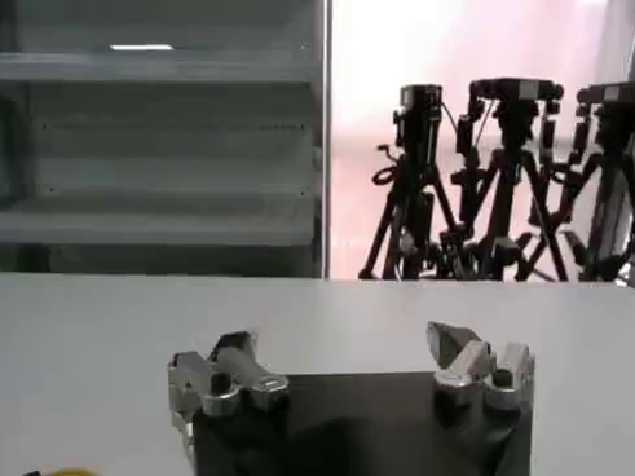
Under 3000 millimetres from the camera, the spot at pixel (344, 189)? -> yep
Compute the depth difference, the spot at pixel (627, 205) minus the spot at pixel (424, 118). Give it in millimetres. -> 167 millimetres
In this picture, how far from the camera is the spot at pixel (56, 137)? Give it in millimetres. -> 1333 millimetres
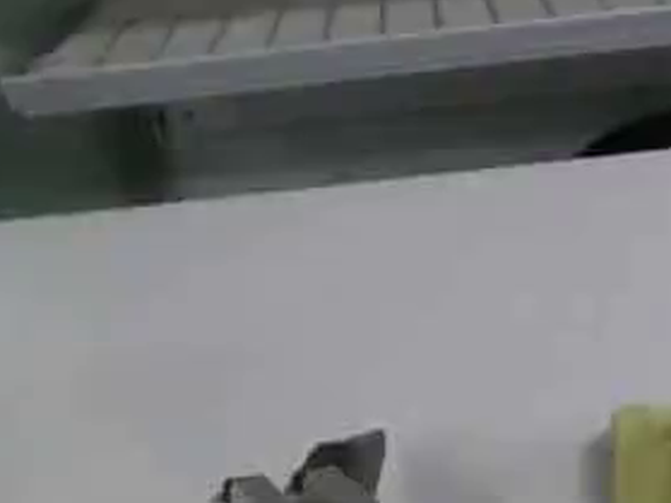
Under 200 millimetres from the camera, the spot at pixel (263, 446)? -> nope
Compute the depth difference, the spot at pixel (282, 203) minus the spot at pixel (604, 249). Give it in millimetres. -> 77 millimetres
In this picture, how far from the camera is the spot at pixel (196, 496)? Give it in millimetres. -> 233 millimetres
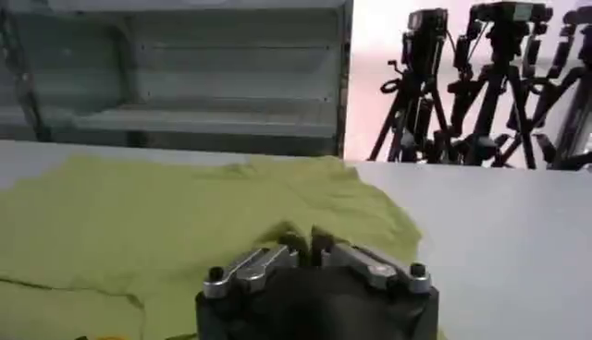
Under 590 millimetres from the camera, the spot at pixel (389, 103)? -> nope
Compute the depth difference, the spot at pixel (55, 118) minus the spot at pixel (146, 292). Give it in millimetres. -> 755 millimetres
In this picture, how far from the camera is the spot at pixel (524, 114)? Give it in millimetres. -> 1023 millimetres
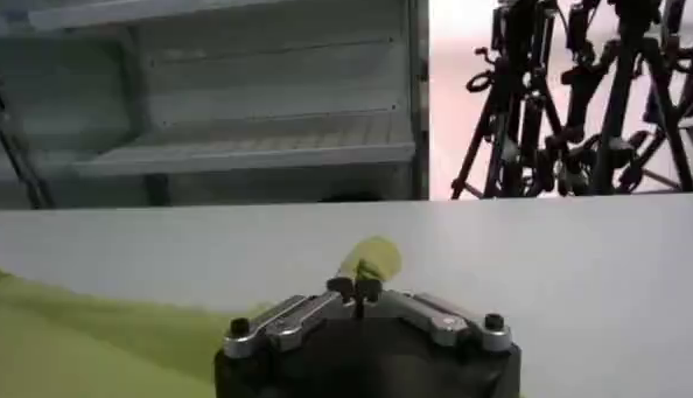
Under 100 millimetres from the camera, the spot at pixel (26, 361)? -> nope
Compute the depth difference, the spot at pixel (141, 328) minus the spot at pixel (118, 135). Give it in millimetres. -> -913 millimetres
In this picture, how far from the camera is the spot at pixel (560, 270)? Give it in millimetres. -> 312 millimetres
